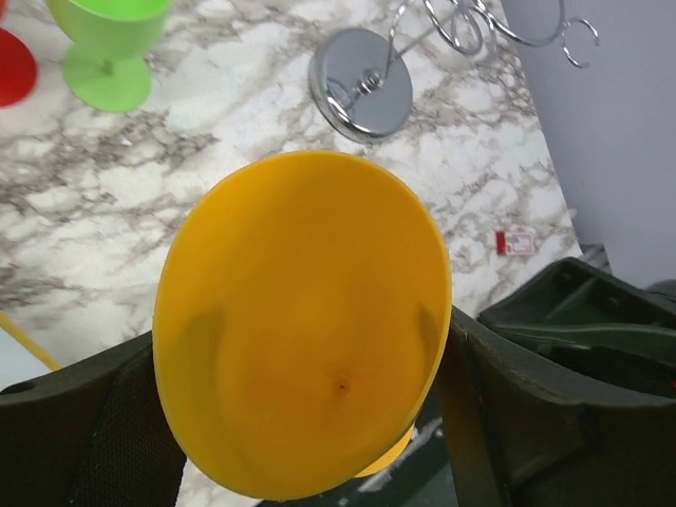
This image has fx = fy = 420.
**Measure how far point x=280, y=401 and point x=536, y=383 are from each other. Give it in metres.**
0.097 m

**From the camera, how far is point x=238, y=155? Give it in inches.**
17.9 in

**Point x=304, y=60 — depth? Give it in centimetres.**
50.2 cm

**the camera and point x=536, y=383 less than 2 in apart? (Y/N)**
N

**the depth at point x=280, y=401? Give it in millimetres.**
148 mm

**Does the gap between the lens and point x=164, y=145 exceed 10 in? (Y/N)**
Y

